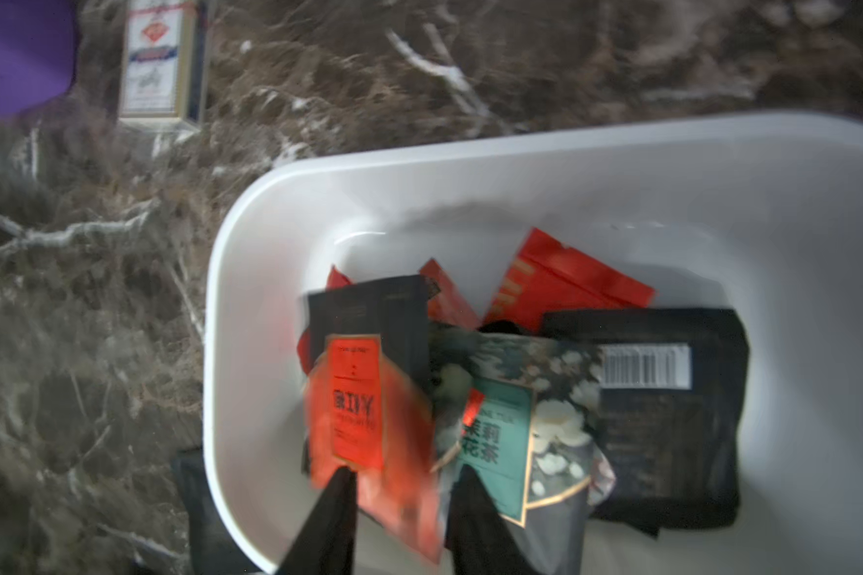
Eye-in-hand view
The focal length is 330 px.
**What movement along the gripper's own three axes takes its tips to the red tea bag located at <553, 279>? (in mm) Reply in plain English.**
Getting the fingertips onto the red tea bag located at <553, 279> requires moving 68 mm right, 25 mm up and 71 mm forward.

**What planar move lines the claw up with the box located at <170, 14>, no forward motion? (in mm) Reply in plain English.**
For the TCP to aim directly at the box located at <170, 14>, the required in-plane correction is 154 mm left and 141 mm up.

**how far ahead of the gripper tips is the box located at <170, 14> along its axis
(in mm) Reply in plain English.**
The forward offset of the box located at <170, 14> from the gripper's fingertips along the gripper's pointing direction is 207 mm.

